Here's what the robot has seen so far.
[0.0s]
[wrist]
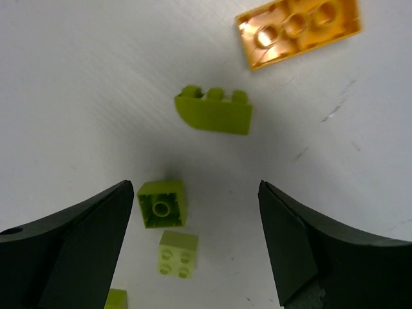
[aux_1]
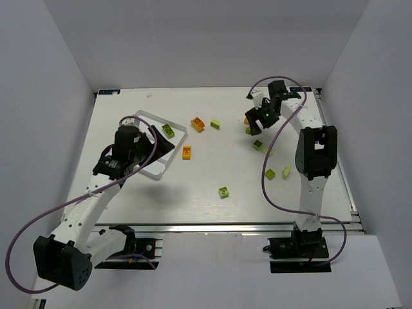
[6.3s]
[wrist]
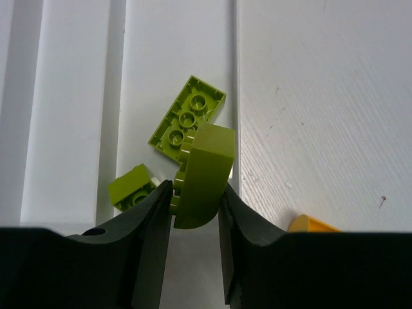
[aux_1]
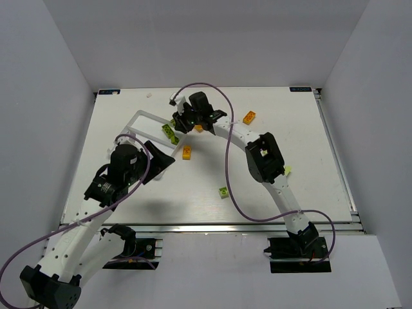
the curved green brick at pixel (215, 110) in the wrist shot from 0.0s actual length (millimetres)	46
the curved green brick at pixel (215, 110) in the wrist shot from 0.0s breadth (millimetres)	27
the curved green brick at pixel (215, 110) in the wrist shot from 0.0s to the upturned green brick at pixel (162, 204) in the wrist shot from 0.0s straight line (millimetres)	89
